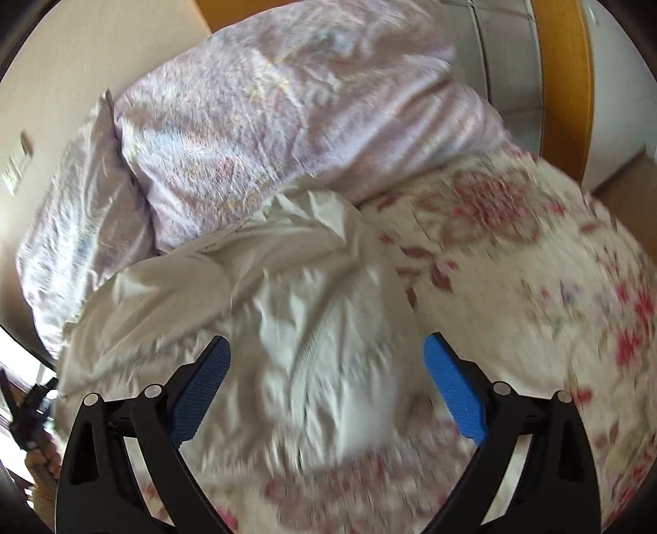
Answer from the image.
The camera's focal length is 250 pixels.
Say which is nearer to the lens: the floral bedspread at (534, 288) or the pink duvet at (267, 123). The floral bedspread is in front.
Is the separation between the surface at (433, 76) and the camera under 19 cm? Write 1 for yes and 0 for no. 0
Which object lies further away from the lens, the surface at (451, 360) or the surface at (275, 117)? I think the surface at (275, 117).
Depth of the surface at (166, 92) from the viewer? Around 23.0 cm.
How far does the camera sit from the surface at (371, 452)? Maybe 12.4 cm.
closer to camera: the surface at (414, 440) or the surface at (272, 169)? The surface at (414, 440) is nearer the lens.
